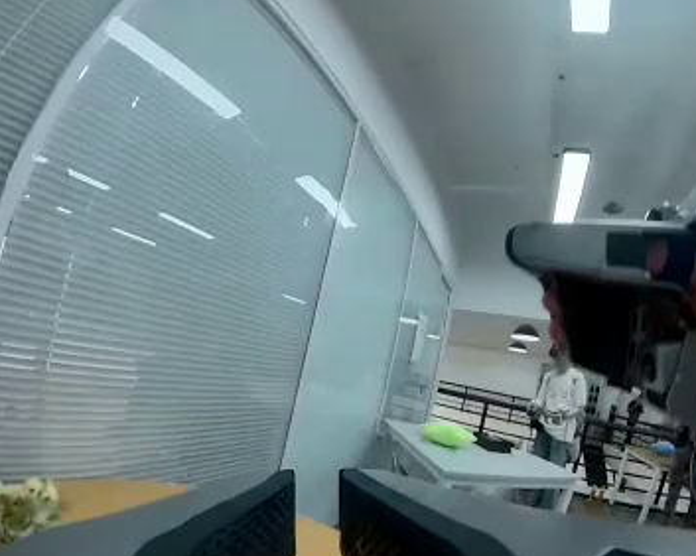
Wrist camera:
delta depth point (415, 405) vs point (105, 249)? 228 centimetres
Give the 3D distance separating point (105, 249) and point (174, 200). 24 centimetres
Need depth of point (383, 379) from the camera. 211 centimetres
Estimate depth: point (318, 158). 135 centimetres
Using depth, how far is point (383, 379) from point (318, 158)? 155 centimetres
